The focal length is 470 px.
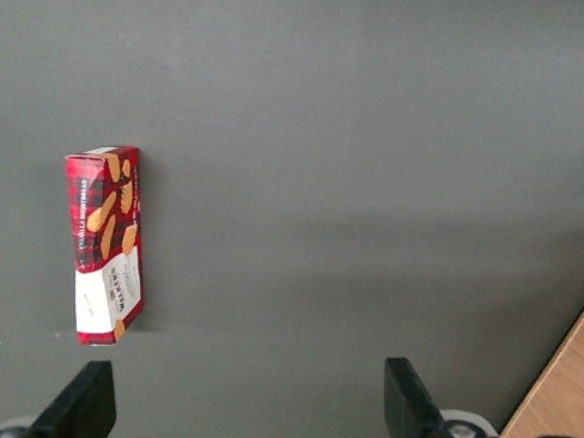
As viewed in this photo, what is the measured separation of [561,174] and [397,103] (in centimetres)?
21.7

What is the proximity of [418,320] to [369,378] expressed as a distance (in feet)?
0.36

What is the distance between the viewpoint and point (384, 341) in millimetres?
606

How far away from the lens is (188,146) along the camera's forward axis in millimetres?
527

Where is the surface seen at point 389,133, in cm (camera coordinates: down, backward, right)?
(-9.8, -53.4, 11.1)

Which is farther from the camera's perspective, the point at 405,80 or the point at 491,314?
the point at 491,314

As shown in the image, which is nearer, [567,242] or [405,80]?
[405,80]

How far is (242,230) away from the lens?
556 millimetres

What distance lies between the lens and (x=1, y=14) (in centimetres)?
48.4

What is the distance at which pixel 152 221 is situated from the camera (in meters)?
0.55

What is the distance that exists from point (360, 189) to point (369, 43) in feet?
0.53

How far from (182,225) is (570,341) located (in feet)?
1.64

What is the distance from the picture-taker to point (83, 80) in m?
0.50

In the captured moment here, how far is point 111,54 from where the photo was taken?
0.50 meters

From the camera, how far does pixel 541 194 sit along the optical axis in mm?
561

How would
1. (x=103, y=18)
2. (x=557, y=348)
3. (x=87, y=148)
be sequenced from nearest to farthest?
(x=103, y=18) → (x=87, y=148) → (x=557, y=348)

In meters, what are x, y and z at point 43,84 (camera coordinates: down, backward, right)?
(-0.149, -0.502, -0.275)

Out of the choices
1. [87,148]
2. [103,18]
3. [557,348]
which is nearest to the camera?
[103,18]

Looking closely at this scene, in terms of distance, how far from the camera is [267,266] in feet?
1.87

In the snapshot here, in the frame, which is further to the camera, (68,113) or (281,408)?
(281,408)

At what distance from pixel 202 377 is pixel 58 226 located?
26.2 centimetres

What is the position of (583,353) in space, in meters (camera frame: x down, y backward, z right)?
(0.161, -0.562, 0.348)

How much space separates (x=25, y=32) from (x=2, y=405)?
0.47 m
